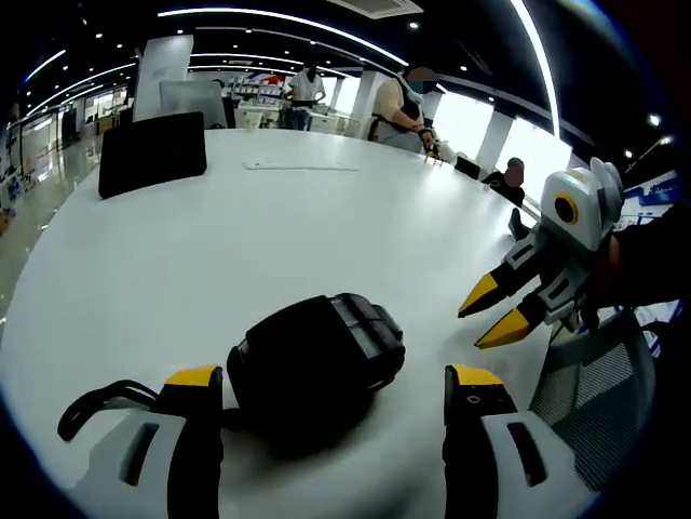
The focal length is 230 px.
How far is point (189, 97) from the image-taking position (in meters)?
0.697

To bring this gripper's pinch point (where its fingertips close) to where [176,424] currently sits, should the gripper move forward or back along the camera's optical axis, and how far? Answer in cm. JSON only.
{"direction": "back", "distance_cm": 6.8}

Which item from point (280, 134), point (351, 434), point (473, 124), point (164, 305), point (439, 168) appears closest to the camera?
point (351, 434)

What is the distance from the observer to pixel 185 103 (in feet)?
2.261

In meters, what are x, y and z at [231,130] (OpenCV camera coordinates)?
(-0.471, -0.569, 0.776)

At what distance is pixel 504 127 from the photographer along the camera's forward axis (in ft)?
11.157

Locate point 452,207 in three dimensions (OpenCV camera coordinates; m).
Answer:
(0.321, -0.163, 0.592)

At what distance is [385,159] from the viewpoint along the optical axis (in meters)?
0.872

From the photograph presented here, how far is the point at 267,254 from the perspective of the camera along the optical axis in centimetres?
23.8

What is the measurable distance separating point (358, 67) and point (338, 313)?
694.5 cm

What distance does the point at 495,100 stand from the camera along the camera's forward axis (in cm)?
330.0

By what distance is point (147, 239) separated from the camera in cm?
19.9

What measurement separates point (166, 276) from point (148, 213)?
148 millimetres

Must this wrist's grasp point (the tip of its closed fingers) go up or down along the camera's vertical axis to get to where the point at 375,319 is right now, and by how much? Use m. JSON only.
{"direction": "up", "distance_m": 0.035}

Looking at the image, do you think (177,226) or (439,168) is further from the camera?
(439,168)

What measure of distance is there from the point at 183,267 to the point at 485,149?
227.47 inches

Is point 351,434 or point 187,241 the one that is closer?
point 351,434

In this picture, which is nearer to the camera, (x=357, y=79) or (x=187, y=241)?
(x=187, y=241)

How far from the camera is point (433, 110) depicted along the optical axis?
473.9 cm

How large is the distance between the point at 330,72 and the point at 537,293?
7168mm

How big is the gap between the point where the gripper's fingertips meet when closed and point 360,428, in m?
0.056

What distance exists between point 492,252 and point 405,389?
16.08 inches

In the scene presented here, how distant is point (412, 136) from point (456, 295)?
4.877 ft

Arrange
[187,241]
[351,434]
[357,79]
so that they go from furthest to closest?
[357,79]
[187,241]
[351,434]

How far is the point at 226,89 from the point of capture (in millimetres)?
3847

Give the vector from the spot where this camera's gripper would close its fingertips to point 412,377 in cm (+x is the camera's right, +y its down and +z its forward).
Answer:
(5.6, 3.6, 5.1)

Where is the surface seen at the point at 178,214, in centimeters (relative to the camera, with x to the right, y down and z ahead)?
(-22.3, -6.7, 25.0)
